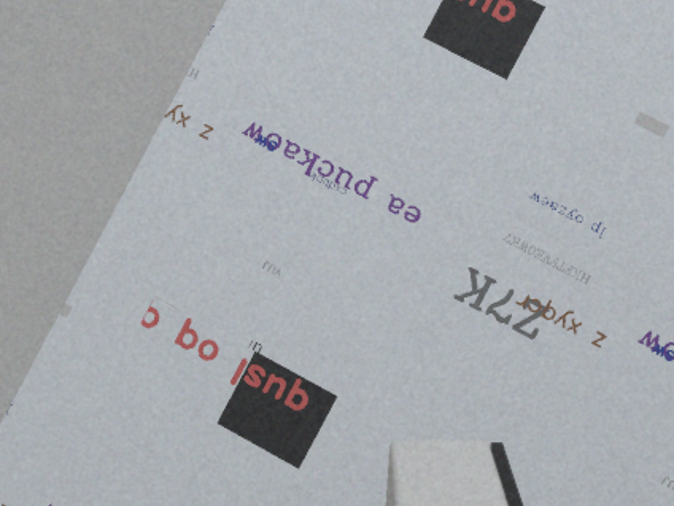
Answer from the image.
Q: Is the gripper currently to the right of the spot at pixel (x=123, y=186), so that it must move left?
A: yes
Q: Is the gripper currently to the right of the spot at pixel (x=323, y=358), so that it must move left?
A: yes
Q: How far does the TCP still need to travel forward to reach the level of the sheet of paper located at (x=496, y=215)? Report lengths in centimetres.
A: ~8.8 cm
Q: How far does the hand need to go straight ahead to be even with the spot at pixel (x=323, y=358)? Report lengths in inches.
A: ~3.1 in
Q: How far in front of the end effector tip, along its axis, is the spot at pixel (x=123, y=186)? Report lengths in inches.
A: ~3.8 in
